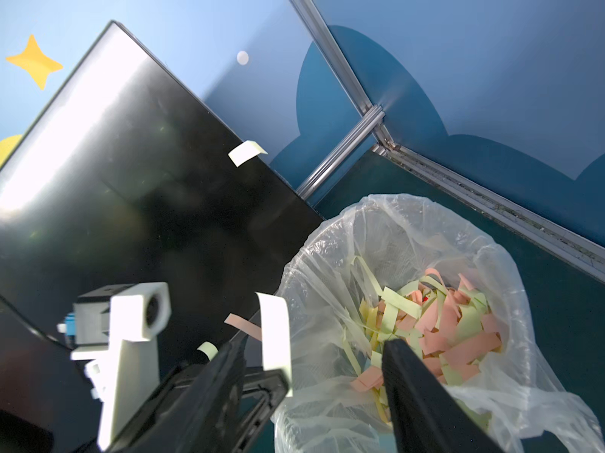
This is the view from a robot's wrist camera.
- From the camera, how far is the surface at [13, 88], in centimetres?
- It's roughly 44.5 cm from the lens.
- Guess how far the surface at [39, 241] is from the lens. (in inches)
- 11.8 in, roughly.
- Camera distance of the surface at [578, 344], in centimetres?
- Around 32.3 cm.
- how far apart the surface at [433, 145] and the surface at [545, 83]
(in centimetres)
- Just about 30.3 cm.
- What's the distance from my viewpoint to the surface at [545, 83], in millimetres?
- Approximately 245 mm.
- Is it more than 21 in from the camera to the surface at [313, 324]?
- No.
